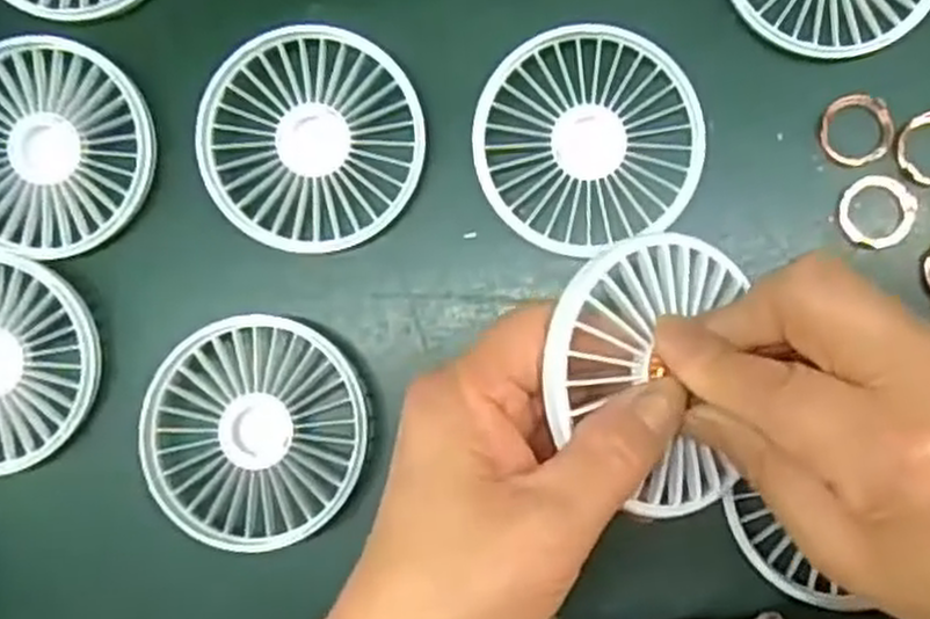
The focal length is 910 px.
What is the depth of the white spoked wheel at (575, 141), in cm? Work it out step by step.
Edges: (585, 23), (585, 259)
Physical span ≈ 9.3 cm
Span in pixels = 259 − 23 = 236 px
Depth = focal length × physical span / span in pixels = 910 × 9.3 / 236 = 35.9 cm
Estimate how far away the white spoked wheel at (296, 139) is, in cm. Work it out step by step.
Edges: (194, 139), (426, 139)
Physical span ≈ 9.3 cm
Span in pixels = 426 − 194 = 232 px
Depth = focal length × physical span / span in pixels = 910 × 9.3 / 232 = 36.5 cm
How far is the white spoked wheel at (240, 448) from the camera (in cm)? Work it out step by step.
Edges: (253, 314), (253, 553)
Physical span ≈ 9.4 cm
Span in pixels = 553 − 314 = 239 px
Depth = focal length × physical span / span in pixels = 910 × 9.4 / 239 = 35.8 cm
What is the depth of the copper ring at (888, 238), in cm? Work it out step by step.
Edges: (836, 208), (918, 208)
Physical span ≈ 3.2 cm
Span in pixels = 918 − 836 = 82 px
Depth = focal length × physical span / span in pixels = 910 × 3.2 / 82 = 35.5 cm
